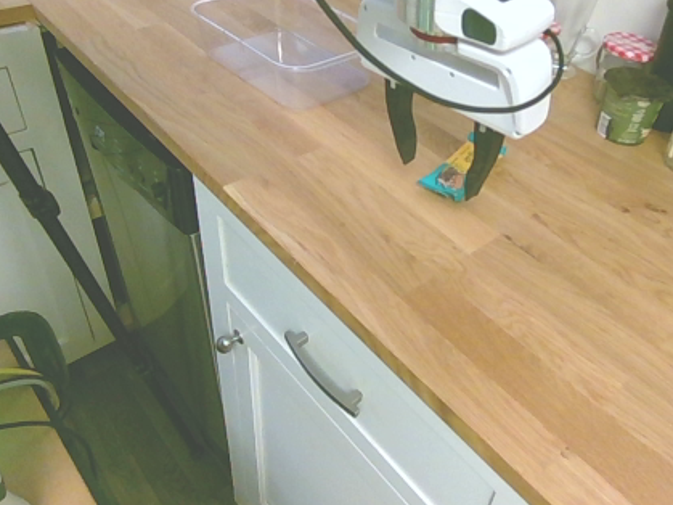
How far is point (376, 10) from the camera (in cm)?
56.4
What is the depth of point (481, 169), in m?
0.58
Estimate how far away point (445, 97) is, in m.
0.55
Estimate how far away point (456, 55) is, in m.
0.52
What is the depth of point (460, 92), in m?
0.54
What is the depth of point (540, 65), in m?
0.49
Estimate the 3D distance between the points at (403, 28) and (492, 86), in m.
0.10
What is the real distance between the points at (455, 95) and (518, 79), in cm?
7.7
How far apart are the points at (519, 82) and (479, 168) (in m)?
0.12
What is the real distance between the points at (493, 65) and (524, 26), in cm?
4.4
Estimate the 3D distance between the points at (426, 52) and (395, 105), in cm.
8.5
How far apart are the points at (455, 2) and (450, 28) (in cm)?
2.1
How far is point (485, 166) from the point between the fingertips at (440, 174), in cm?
6.5
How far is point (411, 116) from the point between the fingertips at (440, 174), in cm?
6.6
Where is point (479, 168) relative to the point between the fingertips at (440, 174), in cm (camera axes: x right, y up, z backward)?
3.2, 0.4, 6.1
